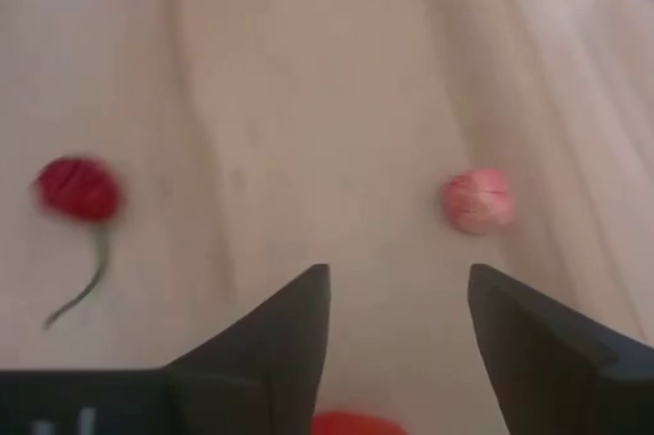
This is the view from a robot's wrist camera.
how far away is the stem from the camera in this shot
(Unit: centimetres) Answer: about 15.6 centimetres
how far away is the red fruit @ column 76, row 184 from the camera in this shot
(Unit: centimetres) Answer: about 14.4 centimetres
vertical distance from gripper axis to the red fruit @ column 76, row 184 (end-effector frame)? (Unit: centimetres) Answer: up by 1.2 centimetres
